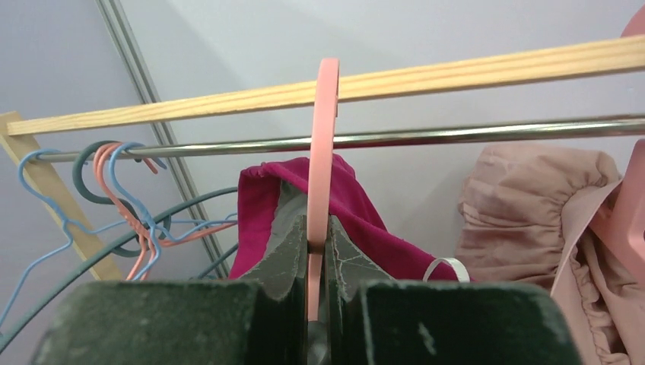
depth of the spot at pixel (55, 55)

61.5 centimetres

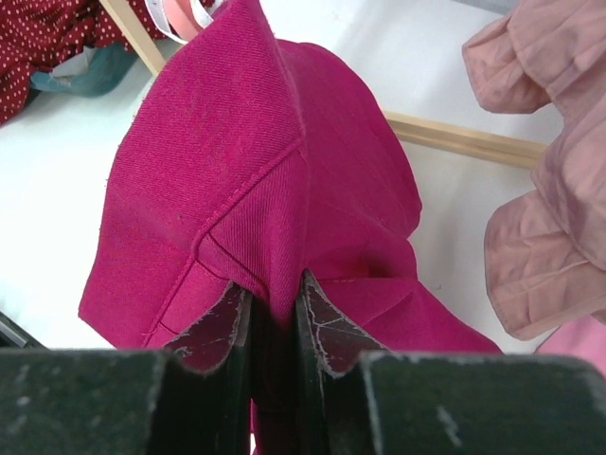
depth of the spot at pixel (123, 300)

15.7 centimetres

